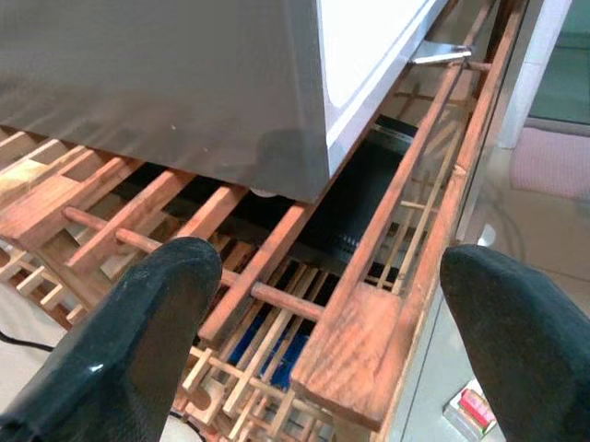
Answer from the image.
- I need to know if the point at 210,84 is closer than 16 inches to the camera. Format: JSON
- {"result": true}
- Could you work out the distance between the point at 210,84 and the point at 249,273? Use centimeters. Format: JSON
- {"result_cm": 8.9}
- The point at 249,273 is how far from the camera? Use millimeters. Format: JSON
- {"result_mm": 176}
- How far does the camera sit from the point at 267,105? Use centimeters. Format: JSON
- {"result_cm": 16.2}
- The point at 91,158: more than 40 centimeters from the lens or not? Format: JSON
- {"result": false}
